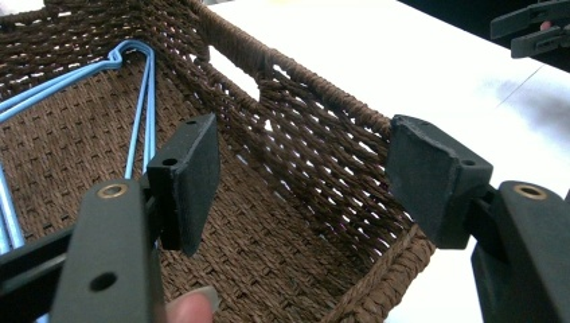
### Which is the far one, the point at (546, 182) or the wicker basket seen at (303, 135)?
the point at (546, 182)

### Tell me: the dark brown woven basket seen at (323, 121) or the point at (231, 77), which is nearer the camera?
the dark brown woven basket seen at (323, 121)

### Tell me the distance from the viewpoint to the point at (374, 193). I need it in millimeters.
174 mm

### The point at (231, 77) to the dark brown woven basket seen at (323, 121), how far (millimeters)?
218 mm

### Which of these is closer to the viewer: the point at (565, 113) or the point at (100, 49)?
the point at (100, 49)

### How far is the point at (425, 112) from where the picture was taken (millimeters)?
367 mm

